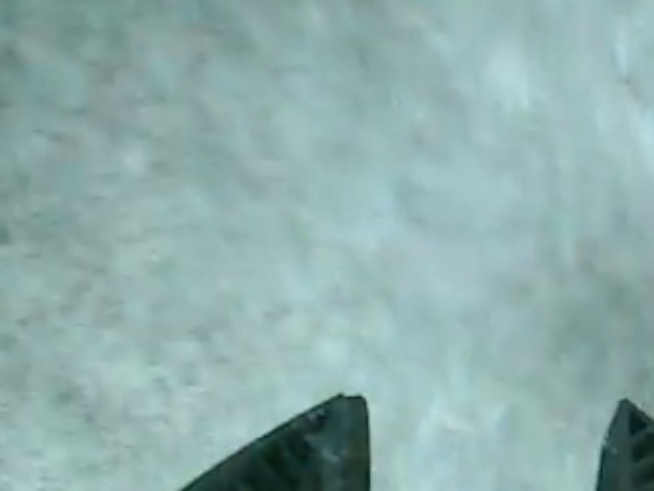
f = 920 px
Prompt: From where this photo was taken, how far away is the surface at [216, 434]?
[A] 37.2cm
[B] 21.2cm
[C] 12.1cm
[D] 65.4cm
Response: [B] 21.2cm

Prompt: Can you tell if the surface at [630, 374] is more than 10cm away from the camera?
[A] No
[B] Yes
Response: [B] Yes

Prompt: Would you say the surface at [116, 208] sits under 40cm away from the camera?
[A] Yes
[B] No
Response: [A] Yes

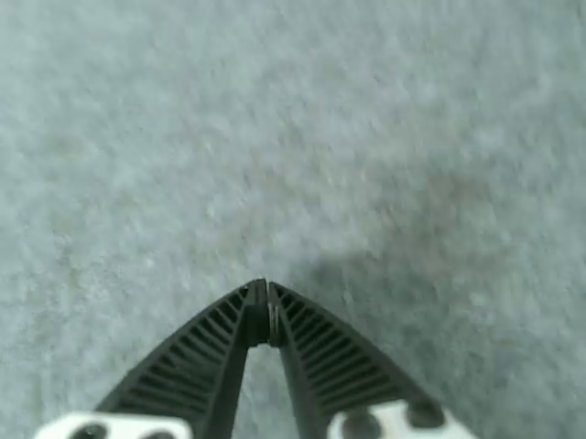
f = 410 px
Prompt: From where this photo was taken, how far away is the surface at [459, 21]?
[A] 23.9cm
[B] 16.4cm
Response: [A] 23.9cm

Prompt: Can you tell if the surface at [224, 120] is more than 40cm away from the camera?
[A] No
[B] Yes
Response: [A] No

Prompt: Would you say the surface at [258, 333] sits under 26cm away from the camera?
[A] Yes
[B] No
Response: [A] Yes

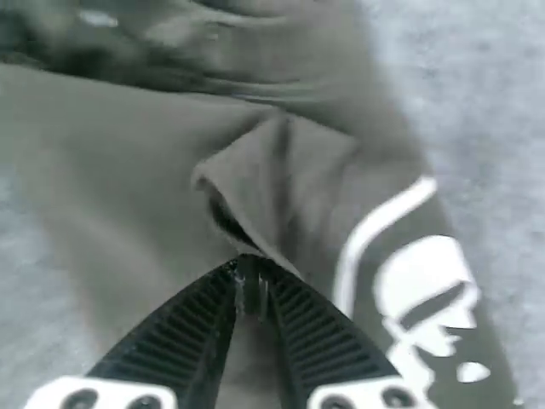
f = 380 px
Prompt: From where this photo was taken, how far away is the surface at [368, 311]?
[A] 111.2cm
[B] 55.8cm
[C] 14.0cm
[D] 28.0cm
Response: [C] 14.0cm

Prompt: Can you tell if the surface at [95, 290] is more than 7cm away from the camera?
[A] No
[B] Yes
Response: [B] Yes

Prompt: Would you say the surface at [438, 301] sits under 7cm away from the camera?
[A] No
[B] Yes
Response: [A] No

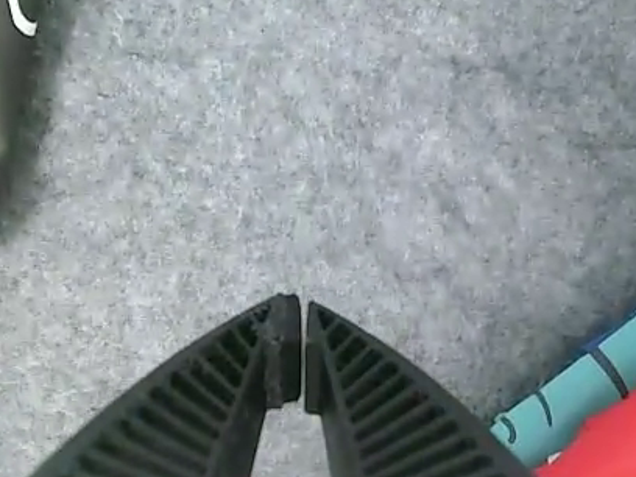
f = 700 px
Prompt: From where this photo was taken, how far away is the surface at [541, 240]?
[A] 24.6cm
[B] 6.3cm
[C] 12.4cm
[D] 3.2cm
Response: [A] 24.6cm

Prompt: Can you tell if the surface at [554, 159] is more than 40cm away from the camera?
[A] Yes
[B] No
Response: [B] No

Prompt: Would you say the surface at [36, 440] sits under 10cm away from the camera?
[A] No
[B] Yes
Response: [A] No

